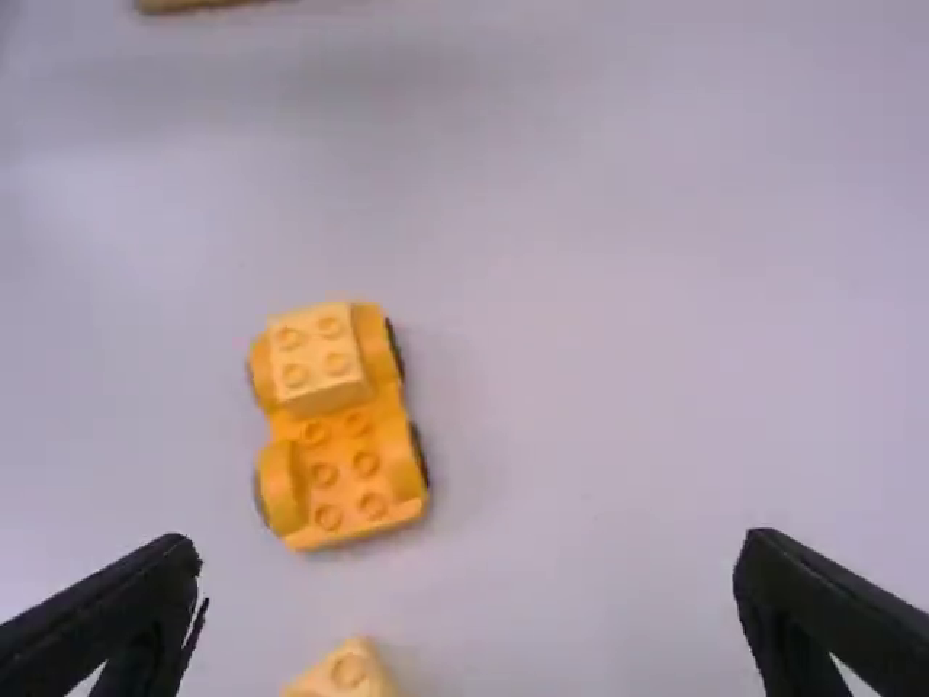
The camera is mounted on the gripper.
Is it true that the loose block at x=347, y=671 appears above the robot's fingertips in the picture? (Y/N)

N

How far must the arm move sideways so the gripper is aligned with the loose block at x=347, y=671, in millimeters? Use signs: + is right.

-38

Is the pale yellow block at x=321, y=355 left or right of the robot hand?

left

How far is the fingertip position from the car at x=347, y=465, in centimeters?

12.1

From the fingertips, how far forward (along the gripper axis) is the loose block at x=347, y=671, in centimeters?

4.6

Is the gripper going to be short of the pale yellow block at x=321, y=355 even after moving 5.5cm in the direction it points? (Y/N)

Y

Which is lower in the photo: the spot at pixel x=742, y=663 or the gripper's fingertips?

the spot at pixel x=742, y=663

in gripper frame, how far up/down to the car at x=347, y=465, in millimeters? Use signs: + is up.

-54

